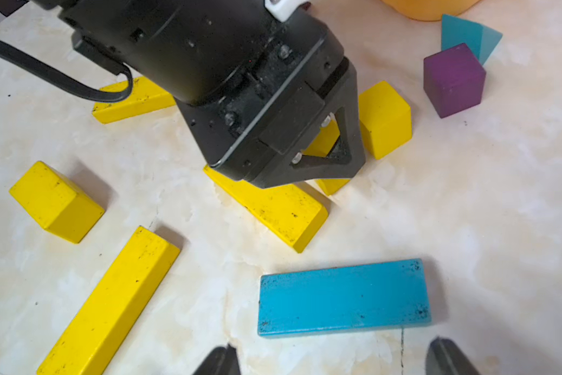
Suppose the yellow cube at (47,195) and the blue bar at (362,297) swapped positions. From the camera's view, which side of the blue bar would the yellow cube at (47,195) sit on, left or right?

right

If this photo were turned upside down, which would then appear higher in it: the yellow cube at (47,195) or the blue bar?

the blue bar

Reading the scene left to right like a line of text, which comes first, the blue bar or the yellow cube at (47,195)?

the yellow cube

